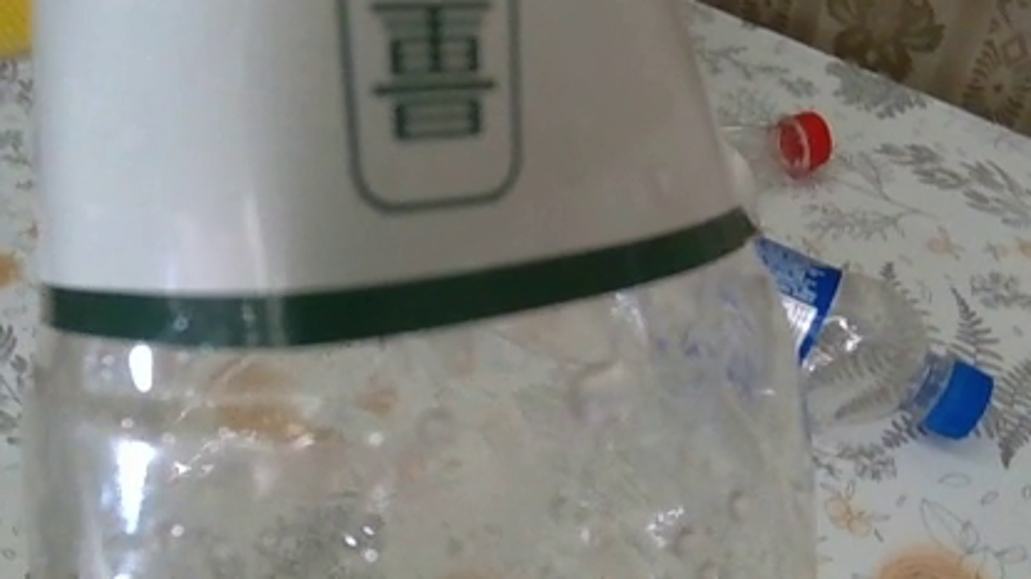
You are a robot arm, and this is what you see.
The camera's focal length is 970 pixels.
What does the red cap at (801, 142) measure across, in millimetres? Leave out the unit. 28
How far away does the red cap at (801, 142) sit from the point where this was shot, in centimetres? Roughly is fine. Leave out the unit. 48
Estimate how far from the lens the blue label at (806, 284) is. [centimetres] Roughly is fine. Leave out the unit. 38
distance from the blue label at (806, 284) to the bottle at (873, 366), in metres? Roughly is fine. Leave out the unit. 0.05
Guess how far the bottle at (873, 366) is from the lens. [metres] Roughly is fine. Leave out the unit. 0.39
